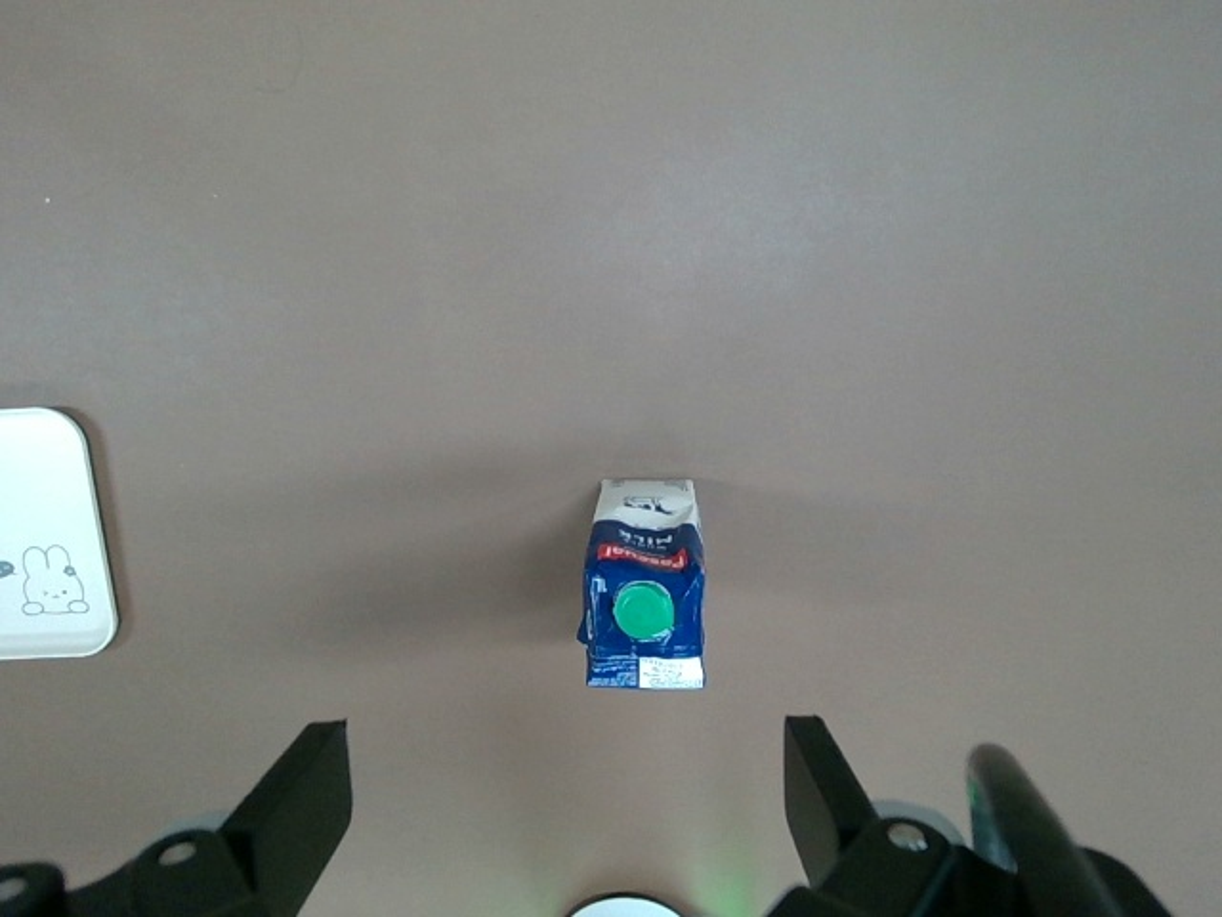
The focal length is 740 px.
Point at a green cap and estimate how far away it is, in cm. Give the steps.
Location: (642, 606)
Edge pixels: (613, 610), (673, 610)
Size in pixels = 673 - 613 = 60 px
Physical size ≈ 3.4 cm
Distance = focal length · physical size / size in pixels = 740 · 3.4 / 60 = 41.9 cm
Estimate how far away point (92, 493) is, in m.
0.628
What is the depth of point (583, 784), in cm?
67.4
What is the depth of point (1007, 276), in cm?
57.2
